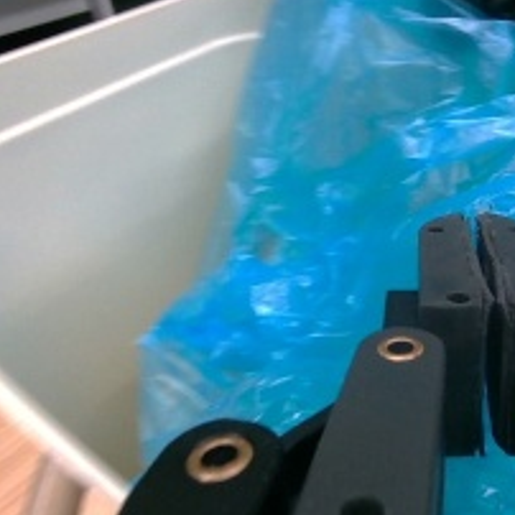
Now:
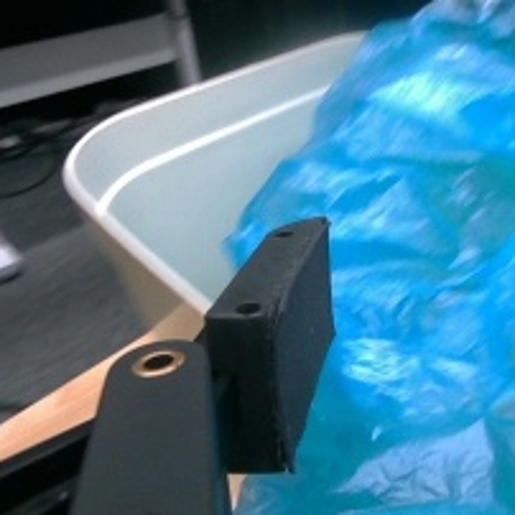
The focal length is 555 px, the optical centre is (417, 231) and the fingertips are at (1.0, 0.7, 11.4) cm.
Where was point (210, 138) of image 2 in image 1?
[59, 112]
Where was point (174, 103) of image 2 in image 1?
out of view
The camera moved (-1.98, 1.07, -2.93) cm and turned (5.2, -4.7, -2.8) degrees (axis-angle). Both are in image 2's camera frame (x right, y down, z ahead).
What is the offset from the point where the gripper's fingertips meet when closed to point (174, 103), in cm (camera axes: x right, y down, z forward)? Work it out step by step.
Match in image 1: out of view, so can't triangulate
Depth by eye: about 20.6 cm
Right of the camera = (x - centre x) * depth / focal length = (174 - 417) * 20.6 / 555 = -9.0 cm
Down from the camera = (y - centre y) * depth / focal length = (103 - 231) * 20.6 / 555 = -4.8 cm
Offset = (right, down, depth) - fingertips = (-9.0, -4.8, 20.6) - (1.0, 0.7, 11.4) = (-10.0, -5.5, 9.2) cm
Between the fingers? no
